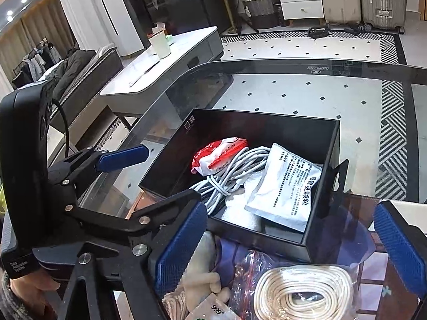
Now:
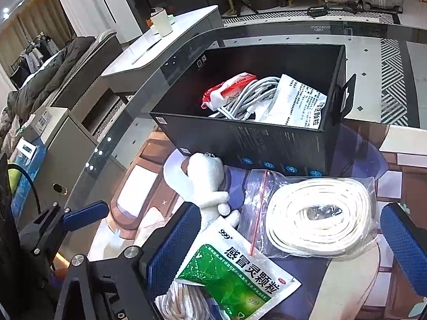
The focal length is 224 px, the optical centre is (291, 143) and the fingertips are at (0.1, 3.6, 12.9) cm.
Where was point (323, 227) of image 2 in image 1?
[305, 311]
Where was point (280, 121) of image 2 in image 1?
[268, 202]
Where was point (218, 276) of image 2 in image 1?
out of view
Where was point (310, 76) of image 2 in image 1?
[302, 147]
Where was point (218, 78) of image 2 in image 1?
[209, 137]
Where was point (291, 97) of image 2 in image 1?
[281, 173]
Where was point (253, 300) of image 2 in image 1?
out of view
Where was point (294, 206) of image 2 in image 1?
[279, 291]
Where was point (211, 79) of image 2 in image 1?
[202, 139]
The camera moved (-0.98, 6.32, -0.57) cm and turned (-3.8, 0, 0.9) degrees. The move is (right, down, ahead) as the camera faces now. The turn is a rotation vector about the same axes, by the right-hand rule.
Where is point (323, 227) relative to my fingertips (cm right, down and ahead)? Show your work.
Match in image 1: (305, 311)
Lens distortion: too large to triangulate
Depth ≈ 15.6 cm
Right of the camera ≈ 2.3 cm
Down from the camera ≈ 6.2 cm
Offset = (right, down, depth) - fingertips = (2.3, 6.2, 15.6) - (0.1, 3.6, 12.9) = (2.2, 2.6, 2.7) cm
If I closed now, would that point be between the fingertips? no
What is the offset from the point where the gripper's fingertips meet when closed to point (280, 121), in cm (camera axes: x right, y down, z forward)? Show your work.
Match in image 1: (268, 202)
Lens distortion: small
Without the rotation = (268, 202) rotated by (3.8, 0, -0.9) degrees = (269, 187)
Disparity in y = 187 - 121 = 66 px
Pixels from centre = 187 - 143 = 44 px
Depth = (focal length × move down - pixels from centre × move ahead) / disparity = (224 × 6.32 - 44 × (-0.57)) / 66 = (1415.68 - (-25.08)) / 66 = 1440.76 / 66 = 21.8 cm
Right of the camera = (x - centre x) × depth / focal length = (280 - 291) × 21.8 / 224 = -1.1 cm
Down from the camera = (y - centre y) × depth / focal length = (121 - 143) × 21.8 / 224 = -2.1 cm
Offset = (right, down, depth) - fingertips = (-1.1, -2.1, 21.8) - (0.1, 3.6, 12.9) = (-1.2, -5.7, 8.9) cm
If I closed now, would that point be between the fingertips? no
